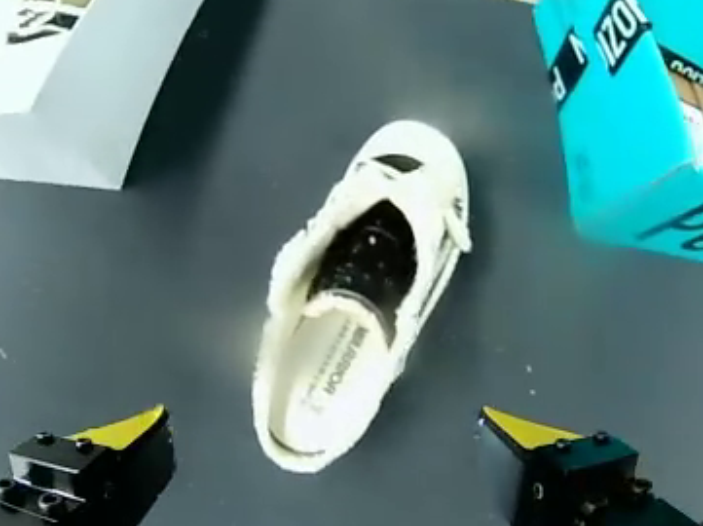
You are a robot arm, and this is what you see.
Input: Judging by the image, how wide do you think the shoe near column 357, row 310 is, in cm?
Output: 8.2
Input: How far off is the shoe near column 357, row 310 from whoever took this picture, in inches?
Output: 8.7
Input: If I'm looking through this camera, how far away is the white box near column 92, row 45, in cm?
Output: 24.0
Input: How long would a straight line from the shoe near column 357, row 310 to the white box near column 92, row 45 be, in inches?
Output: 10.8
